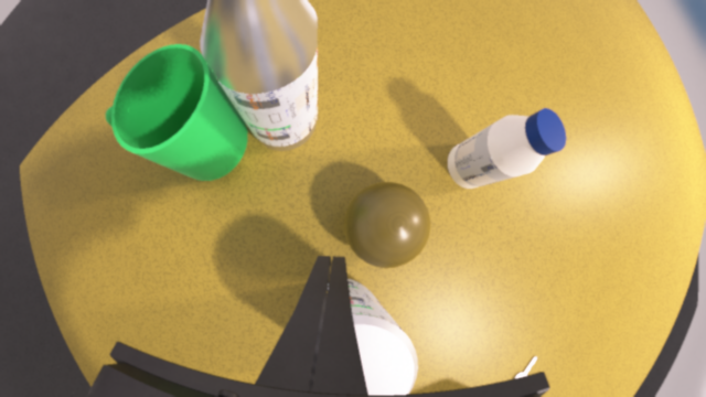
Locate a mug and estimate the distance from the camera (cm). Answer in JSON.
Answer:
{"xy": [169, 106], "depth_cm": 19.1}

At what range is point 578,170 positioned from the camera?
0.284 metres

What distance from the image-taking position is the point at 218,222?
226 millimetres

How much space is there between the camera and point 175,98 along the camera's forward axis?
192 millimetres

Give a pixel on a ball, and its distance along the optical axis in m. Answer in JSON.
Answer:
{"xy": [387, 225], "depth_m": 0.177}

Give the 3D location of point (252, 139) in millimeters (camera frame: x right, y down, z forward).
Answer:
(-93, -54, 237)

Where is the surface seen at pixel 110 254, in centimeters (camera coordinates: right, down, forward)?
(-25.6, 5.9, 20.5)

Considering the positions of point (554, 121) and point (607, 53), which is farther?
point (607, 53)

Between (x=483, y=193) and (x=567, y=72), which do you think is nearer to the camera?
(x=483, y=193)

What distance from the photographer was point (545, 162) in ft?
0.904

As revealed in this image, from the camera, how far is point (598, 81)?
0.318 metres

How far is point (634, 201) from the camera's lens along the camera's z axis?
30.3 cm

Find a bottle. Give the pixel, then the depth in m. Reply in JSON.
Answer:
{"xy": [266, 65], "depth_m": 0.109}

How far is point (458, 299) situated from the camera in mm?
245

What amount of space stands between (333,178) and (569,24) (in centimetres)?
53.4

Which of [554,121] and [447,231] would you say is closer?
[554,121]

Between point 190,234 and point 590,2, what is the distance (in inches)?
35.92

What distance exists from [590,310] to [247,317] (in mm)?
447

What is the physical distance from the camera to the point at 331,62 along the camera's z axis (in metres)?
0.254

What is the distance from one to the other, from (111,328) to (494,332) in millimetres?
425
